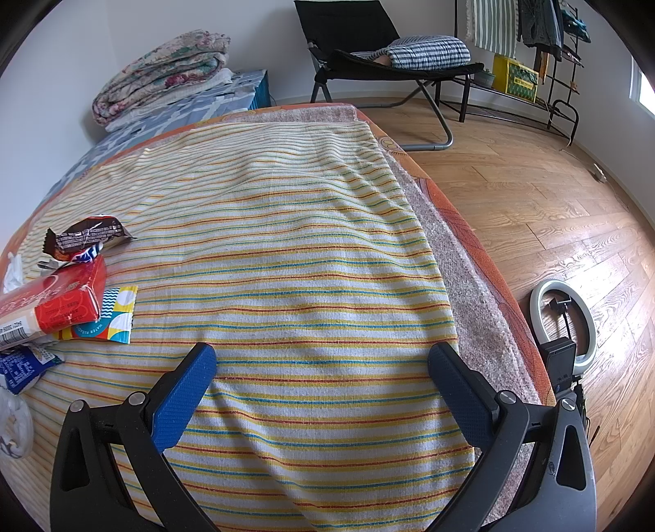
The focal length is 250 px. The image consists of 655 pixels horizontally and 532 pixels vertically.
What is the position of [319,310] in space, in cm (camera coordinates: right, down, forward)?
(-0.1, 1.9, 11.9)

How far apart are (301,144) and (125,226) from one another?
0.605 ft

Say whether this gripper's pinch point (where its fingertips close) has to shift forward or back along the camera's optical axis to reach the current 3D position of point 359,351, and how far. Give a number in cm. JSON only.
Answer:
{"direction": "back", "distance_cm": 2.3}

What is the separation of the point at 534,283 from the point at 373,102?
141.0 centimetres

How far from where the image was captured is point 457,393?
0.244 ft

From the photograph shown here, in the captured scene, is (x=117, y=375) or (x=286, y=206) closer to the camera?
(x=117, y=375)

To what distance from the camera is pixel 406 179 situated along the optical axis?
0.191 meters

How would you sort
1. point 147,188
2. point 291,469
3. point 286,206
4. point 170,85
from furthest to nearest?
point 170,85 → point 147,188 → point 286,206 → point 291,469

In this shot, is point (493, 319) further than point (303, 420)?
Yes

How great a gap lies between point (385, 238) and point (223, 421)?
0.427 ft

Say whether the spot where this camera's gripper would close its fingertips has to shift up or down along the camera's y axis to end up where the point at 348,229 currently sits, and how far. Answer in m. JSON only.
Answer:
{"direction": "up", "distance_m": 0.062}

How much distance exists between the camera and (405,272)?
132mm

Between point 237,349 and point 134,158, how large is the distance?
0.341 m

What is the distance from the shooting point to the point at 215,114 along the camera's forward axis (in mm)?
448

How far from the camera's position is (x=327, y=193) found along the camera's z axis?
6.81 inches

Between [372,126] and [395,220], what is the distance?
203mm

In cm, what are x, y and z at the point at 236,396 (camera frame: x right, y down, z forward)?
(-3.6, 5.3, 9.3)

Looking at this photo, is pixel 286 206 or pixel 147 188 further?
pixel 147 188

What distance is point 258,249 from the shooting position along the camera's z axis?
144 millimetres

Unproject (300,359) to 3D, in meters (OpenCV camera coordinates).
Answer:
(-0.010, 0.038, 0.105)

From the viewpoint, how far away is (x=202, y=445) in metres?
0.079

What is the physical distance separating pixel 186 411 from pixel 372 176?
0.638 feet

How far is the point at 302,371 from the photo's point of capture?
101 mm

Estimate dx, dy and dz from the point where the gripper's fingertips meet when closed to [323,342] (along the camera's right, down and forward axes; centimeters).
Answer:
(-0.1, -0.5, -2.0)

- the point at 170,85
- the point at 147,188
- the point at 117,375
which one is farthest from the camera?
the point at 170,85

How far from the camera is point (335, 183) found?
0.180m

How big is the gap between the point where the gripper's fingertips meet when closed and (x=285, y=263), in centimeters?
4.7
